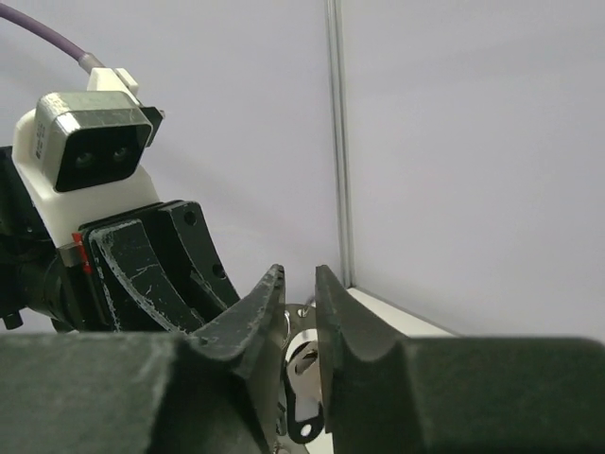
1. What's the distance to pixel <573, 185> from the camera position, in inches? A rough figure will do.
Approximately 22 inches
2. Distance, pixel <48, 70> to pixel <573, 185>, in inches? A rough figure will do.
Approximately 35 inches
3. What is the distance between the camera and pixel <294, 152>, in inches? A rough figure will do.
Approximately 37 inches
